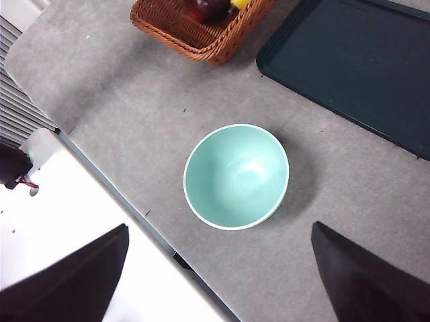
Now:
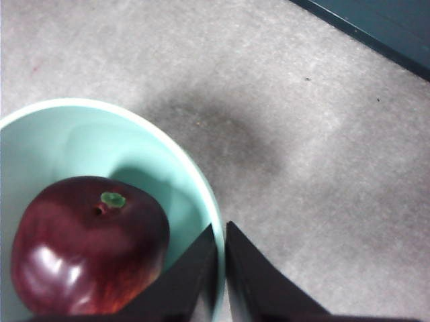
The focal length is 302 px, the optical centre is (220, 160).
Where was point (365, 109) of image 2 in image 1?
[346, 142]
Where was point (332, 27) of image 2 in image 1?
[332, 112]
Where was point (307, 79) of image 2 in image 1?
[321, 131]
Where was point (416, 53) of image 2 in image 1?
[365, 121]
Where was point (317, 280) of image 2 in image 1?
[326, 213]
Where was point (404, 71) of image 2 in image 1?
[362, 128]
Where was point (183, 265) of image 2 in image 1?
on the gripper
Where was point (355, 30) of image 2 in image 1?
[340, 113]
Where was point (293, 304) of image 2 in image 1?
on the gripper
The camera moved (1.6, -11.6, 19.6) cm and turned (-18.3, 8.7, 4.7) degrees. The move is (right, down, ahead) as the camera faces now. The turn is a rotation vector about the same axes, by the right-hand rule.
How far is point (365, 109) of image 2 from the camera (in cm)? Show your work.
In image 1: (346, 142)
Lens distortion: small
With the camera's turn undone = (346, 142) rotated by (18.3, -8.7, -4.7) degrees = (296, 34)
Disparity in y = 34 − 109 = -75 px
Pixels from centre = 34 − 160 = -126 px
Depth = (focal length × move down − pixels from centre × move ahead) ÷ disparity = (302 × (-11.6) − (-126) × 19.6) ÷ (-75) = (-3503.2 − (-2469.6)) ÷ (-75) = -1033.6 ÷ (-75) = 13.8 cm
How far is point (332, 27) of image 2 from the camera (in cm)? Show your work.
In image 1: (332, 112)
Lens distortion: small
With the camera's turn undone = (332, 112) rotated by (18.3, -8.7, -4.7) degrees = (283, 0)
Disparity in x = 283 − 332 = -49 px
Pixels from centre = 283 − 220 = 63 px
Depth = (focal length × move right − pixels from centre × move ahead) ÷ disparity = (302 × 1.6 − 63 × 19.6) ÷ (-49) = (483.2 − 1234.8) ÷ (-49) = -751.6 ÷ (-49) = 15.3 cm
